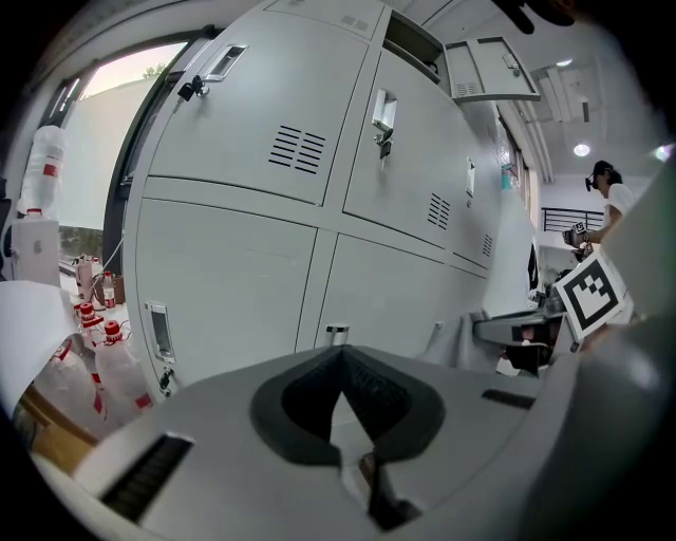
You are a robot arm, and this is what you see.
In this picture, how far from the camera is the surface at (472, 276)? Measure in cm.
39.2
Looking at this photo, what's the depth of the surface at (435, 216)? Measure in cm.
29.1
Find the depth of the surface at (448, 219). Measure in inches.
12.1
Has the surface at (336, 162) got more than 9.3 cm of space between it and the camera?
yep
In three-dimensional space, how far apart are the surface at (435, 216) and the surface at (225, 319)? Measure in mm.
417
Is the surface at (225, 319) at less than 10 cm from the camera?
nope
